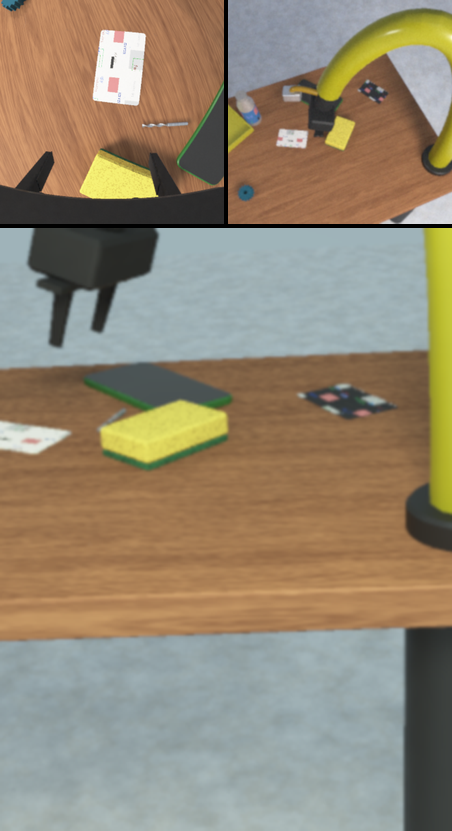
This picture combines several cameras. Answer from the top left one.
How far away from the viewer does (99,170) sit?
0.190 meters

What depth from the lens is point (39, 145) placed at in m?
0.223

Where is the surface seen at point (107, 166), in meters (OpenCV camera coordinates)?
(-0.005, 0.060, 0.188)

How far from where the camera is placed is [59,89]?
0.211 meters

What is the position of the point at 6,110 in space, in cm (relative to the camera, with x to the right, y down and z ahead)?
(-15.2, 0.1, 22.4)

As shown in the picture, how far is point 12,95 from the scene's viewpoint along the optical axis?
22.0 cm

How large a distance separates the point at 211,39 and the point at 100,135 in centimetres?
18.4

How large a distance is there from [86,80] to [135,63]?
6.2cm

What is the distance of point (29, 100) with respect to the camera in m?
0.217

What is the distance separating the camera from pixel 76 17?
0.198m

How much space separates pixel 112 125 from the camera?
8.18 inches

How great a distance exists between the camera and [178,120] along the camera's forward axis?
0.198 metres

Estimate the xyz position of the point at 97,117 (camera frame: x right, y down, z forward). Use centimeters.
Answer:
(-1.7, 0.7, 20.9)

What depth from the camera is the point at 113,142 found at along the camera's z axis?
0.689 feet
